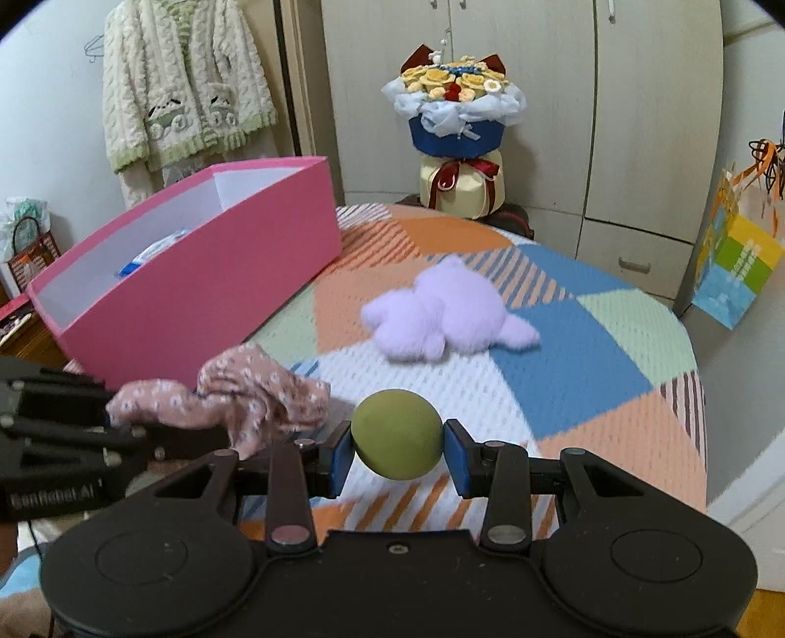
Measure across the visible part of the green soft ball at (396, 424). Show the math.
Actual size ≈ 3.3 cm
Edge pixels: (396, 389), (396, 479)
Size in pixels = 479 − 389 = 90 px
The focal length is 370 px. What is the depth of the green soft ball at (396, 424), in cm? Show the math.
Distance = focal length × actual size ÷ size in pixels = 370 × 3.3 ÷ 90 = 13.6 cm
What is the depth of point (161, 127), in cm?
72.3
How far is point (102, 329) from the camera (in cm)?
17.1
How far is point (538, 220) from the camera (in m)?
0.893
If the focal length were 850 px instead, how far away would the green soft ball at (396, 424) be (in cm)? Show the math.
Distance = focal length × actual size ÷ size in pixels = 850 × 3.3 ÷ 90 = 31.2 cm
